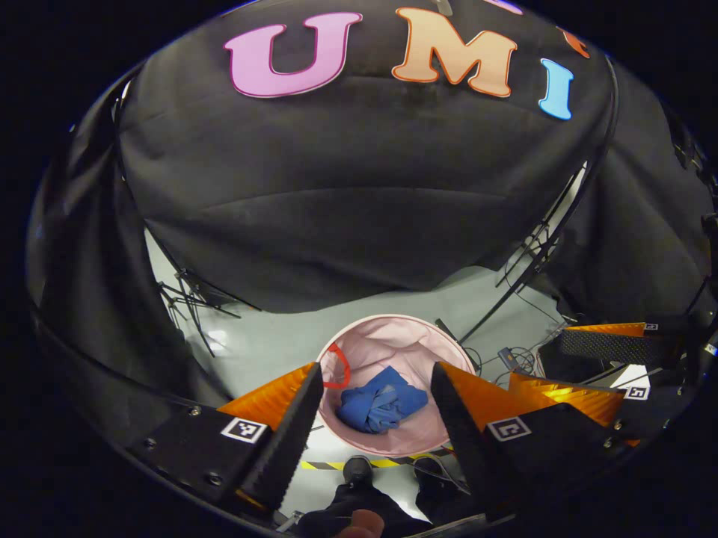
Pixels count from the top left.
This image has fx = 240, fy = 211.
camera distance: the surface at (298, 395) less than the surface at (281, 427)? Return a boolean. false
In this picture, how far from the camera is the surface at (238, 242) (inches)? 24.9
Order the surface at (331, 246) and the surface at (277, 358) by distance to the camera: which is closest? surface at (331, 246)
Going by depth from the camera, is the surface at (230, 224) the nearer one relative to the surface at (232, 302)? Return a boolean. true
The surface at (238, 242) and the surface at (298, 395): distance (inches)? 25.0
